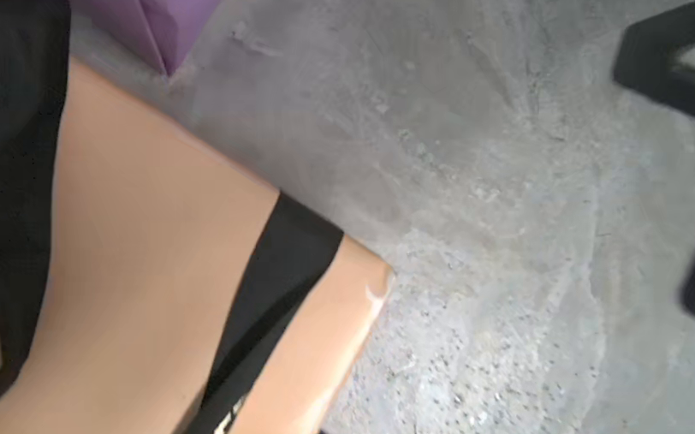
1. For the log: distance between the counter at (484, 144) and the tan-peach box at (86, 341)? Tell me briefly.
Just about 19.3 cm.
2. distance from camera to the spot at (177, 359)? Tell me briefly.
18.1 cm from the camera.
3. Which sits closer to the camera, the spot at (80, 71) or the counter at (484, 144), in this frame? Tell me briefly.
The spot at (80, 71), it seems.
